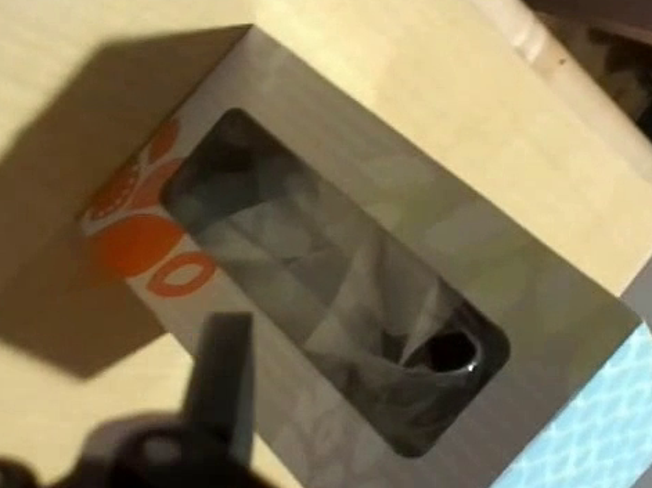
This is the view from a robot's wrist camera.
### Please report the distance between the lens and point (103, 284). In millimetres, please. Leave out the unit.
490

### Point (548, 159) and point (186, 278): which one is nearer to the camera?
point (186, 278)

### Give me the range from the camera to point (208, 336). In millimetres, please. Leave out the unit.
145

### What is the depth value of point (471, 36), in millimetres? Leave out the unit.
564

